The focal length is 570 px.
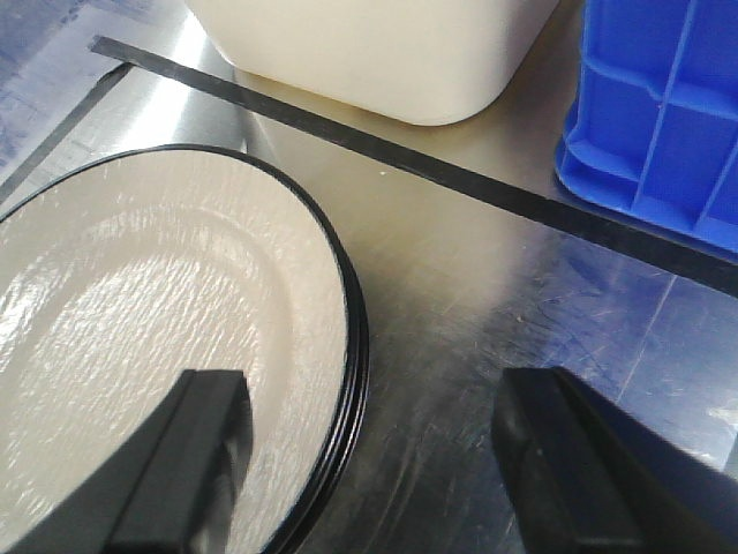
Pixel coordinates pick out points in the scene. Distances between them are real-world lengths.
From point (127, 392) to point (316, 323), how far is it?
0.10 m

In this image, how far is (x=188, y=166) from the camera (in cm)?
29.5

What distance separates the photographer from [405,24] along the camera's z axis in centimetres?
28.4

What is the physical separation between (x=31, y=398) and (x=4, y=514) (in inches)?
2.07

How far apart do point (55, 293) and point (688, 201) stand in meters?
0.32

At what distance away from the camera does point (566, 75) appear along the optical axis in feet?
1.11

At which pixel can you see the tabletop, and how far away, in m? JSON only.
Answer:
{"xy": [484, 287], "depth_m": 0.282}

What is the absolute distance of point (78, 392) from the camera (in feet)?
0.91

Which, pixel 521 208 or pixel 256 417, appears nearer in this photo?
pixel 256 417

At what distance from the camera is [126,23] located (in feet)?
1.55

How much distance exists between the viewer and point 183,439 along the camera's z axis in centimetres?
9.0

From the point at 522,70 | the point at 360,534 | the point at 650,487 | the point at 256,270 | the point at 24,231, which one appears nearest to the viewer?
the point at 650,487

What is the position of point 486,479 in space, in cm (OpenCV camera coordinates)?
(4.8, 9.2, 24.0)

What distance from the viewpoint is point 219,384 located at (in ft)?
0.34

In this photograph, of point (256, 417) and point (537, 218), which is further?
point (537, 218)

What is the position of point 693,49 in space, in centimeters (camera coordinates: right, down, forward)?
(11.1, -7.3, 20.0)

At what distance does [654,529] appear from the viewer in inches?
2.67

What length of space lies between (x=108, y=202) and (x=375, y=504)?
0.21 metres
